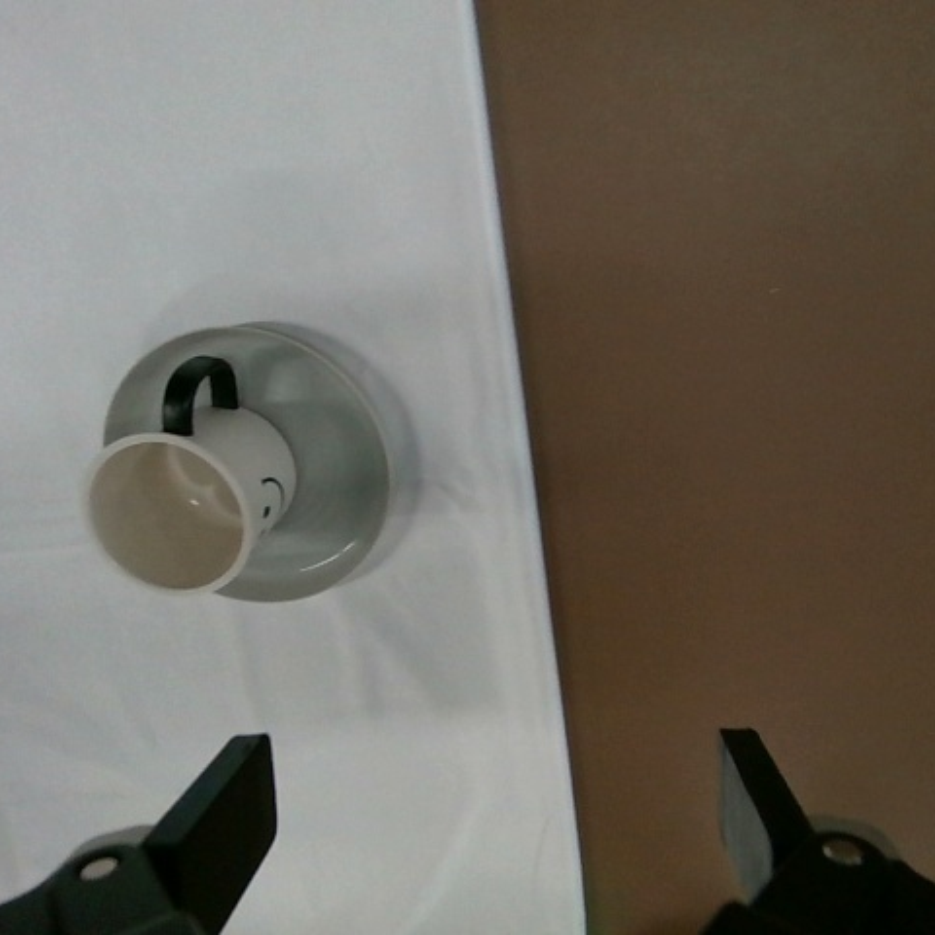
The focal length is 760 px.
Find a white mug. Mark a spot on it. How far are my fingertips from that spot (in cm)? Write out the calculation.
Where the fingertips would meet: at (496, 745), depth ≈ 16.4 cm
White mug: at (180, 497), depth ≈ 49.3 cm
Ahead = object depth − fingertip depth = 49.3 − 16.4 = 32.9 cm
Right of the fingertips ≈ -23.0 cm
Down from the fingertips ≈ -4.2 cm
Distance = √(ahead² + right² + down²) = √(32.9² + (-23.0)² + (-4.2)²) = 40.4 cm
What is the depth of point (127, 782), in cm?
58.9
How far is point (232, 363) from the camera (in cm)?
46.7
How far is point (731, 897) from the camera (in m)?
0.606
